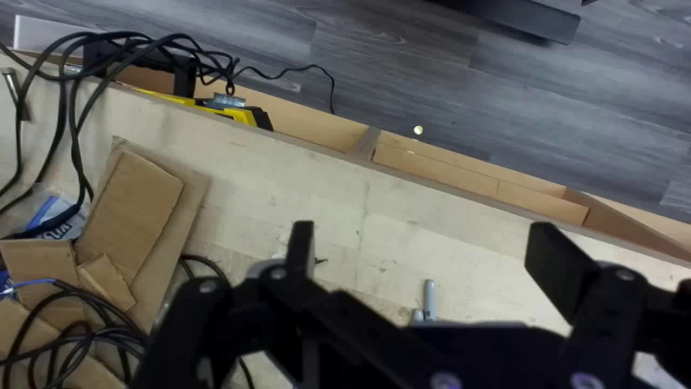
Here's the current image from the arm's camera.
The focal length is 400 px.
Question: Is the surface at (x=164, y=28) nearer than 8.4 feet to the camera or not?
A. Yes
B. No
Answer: A. Yes

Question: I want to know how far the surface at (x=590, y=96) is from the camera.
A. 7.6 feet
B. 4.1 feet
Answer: B. 4.1 feet

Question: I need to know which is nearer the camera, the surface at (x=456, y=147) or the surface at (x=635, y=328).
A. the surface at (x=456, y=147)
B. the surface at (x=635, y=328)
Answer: B. the surface at (x=635, y=328)

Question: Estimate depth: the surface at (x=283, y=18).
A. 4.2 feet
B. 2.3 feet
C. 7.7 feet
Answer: A. 4.2 feet

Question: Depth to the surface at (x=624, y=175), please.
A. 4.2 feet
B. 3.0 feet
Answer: A. 4.2 feet

